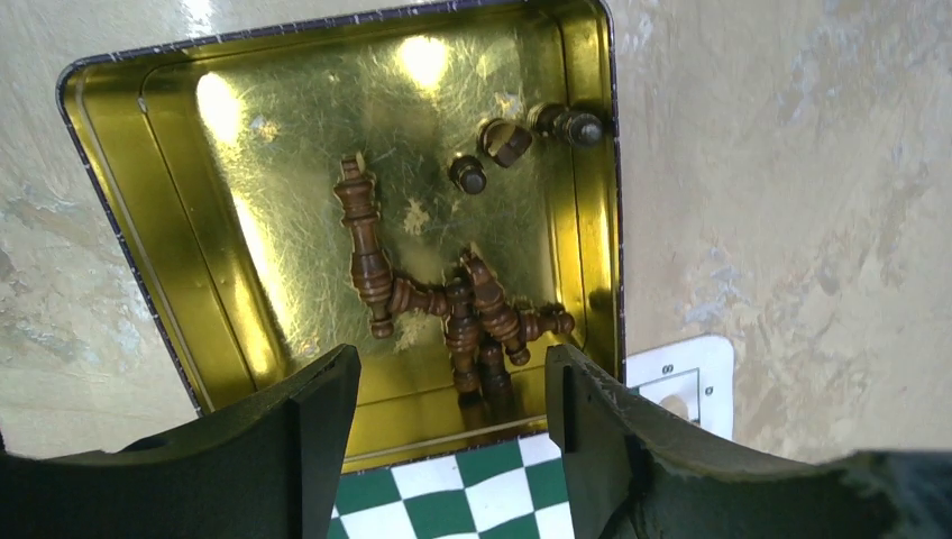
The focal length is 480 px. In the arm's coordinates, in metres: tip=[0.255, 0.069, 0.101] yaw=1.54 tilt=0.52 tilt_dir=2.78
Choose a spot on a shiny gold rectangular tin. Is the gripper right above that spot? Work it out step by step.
Shiny gold rectangular tin: pixel (216, 120)
Where the gripper would land: (432, 267)
Offset right in the image ≈ -0.085 m
Offset up in the image ≈ 0.066 m
Image right, in the arm's axes = (cos(yaw), sin(yaw)) = (cos(1.54), sin(1.54)) = (0.031, 1.000)
Image up, in the arm's axes = (-sin(yaw), cos(yaw)) = (-1.000, 0.031)
Move = offset right × image right + offset up × image up = -0.085 × (0.031, 1.000) + 0.066 × (-1.000, 0.031) = (-0.069, -0.083) m
Target = tip + move = (0.255, 0.069) + (-0.069, -0.083) = (0.186, -0.014) m
Distance to move = √((-0.069)² + (-0.083)²) = 0.108 m
Lined up (within 0.02 m)? 0.108 ≥ 0.02, so no
